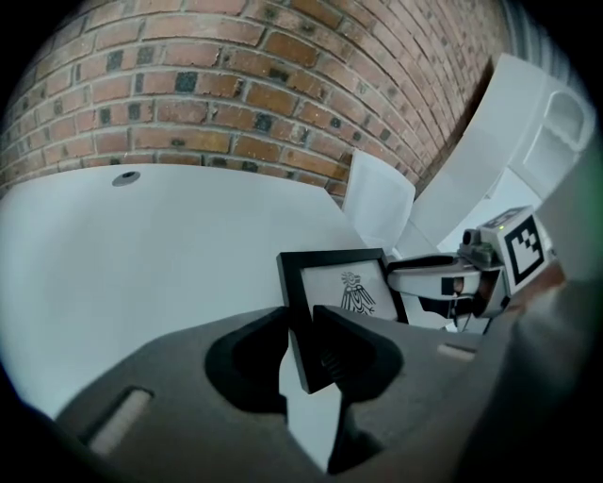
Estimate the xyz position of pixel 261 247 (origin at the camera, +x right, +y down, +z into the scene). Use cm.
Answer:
(-5.2, 1.1, 18.4)

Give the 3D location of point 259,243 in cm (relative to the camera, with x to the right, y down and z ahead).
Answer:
(-5.5, 0.6, 18.6)

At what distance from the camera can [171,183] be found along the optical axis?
7.61 inches

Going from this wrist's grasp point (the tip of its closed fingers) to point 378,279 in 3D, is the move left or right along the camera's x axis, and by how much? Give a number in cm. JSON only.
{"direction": "right", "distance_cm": 8.1}

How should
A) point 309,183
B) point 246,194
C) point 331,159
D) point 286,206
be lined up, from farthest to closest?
point 309,183
point 331,159
point 286,206
point 246,194

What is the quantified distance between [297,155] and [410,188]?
21.07 inches

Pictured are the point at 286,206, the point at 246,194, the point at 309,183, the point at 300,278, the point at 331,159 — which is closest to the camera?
the point at 300,278

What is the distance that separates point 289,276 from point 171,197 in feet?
0.742

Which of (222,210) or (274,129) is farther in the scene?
(274,129)

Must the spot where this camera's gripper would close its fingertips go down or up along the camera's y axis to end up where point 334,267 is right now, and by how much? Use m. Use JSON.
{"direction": "up", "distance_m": 0.026}

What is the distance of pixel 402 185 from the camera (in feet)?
1.645

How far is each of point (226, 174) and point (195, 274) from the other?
9.19 inches

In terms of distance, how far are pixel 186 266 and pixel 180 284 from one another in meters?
0.021

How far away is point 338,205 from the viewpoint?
0.553 m

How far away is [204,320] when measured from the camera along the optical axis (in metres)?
0.103

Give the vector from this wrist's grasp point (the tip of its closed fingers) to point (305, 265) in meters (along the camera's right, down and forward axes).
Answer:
(-0.003, -0.030, 0.014)

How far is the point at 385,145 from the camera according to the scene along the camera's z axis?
395 mm

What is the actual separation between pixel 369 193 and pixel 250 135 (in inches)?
15.69

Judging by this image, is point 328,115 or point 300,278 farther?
point 328,115

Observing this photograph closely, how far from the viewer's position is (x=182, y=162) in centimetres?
25.1

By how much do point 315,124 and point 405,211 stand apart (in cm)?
55.2

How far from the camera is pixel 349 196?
398mm

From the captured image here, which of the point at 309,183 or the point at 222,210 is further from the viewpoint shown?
the point at 309,183

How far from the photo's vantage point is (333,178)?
44.4 cm

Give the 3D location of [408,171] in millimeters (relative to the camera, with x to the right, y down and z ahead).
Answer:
(494, -313, 525)

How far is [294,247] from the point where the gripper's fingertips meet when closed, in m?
0.106

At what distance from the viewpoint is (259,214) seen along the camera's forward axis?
0.226 meters
